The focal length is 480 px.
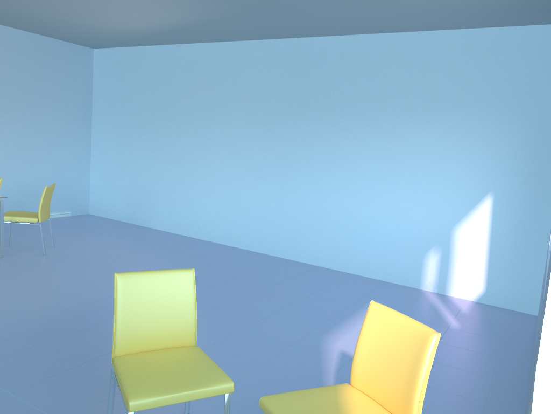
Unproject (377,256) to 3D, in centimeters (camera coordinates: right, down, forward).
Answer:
(104, 50, 486)

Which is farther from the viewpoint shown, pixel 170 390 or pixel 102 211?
pixel 102 211

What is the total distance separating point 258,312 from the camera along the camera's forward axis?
3.64 metres

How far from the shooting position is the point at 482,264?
14.2 feet

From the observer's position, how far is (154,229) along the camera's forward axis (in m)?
6.62

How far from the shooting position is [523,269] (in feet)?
13.6

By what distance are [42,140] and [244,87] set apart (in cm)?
303

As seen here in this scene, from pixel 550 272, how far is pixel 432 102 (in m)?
3.64

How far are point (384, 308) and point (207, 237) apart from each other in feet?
14.8

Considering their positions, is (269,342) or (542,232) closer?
(269,342)

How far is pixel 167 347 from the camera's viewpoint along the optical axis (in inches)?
81.2

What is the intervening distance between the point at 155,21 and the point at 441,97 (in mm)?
3099

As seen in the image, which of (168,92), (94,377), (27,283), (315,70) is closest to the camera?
(94,377)

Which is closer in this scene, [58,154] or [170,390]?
[170,390]

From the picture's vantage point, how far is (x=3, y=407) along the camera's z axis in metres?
2.17

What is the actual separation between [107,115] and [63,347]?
16.2 ft

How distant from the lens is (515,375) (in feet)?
9.51

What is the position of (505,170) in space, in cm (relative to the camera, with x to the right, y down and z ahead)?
(206, -33, 428)

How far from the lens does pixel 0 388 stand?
2.33 metres

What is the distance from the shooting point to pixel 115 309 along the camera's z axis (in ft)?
6.38

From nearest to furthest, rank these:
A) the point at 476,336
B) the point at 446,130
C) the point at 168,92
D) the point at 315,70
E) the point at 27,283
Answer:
the point at 476,336 < the point at 27,283 < the point at 446,130 < the point at 315,70 < the point at 168,92

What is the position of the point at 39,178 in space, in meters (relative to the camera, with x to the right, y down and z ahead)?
(-3.29, -0.39, 6.65)

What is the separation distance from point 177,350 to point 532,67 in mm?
3925
